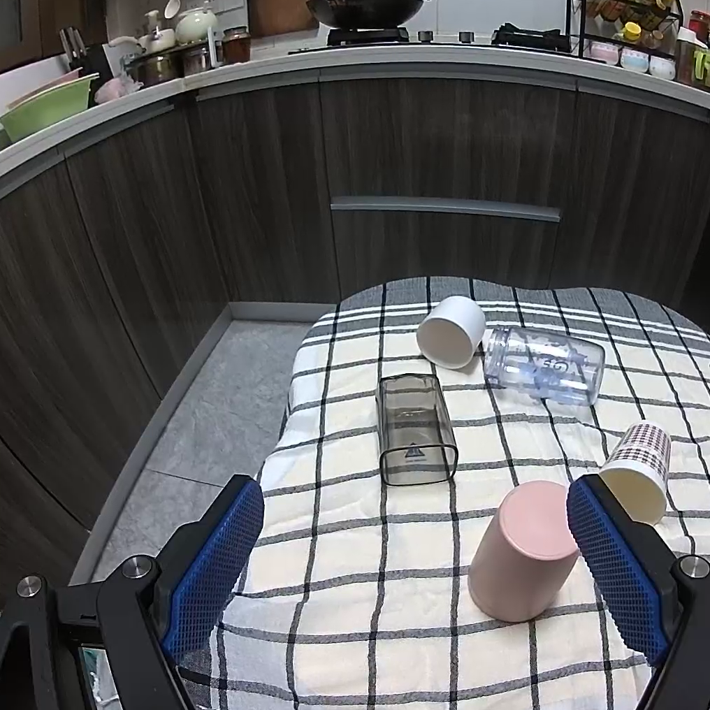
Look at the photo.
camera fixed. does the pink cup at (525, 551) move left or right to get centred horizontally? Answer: Left.
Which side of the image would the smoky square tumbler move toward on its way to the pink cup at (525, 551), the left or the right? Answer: Right.
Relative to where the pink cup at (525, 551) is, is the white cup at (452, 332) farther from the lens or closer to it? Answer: Farther.
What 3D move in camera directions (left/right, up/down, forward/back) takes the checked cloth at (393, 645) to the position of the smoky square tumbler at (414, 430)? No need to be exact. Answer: Right by 0.02 metres, up by 0.14 metres, forward by 0.16 metres.
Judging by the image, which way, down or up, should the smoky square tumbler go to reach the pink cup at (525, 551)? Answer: Down.
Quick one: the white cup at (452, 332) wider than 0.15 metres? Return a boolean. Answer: False
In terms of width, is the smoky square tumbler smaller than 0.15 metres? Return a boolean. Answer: True
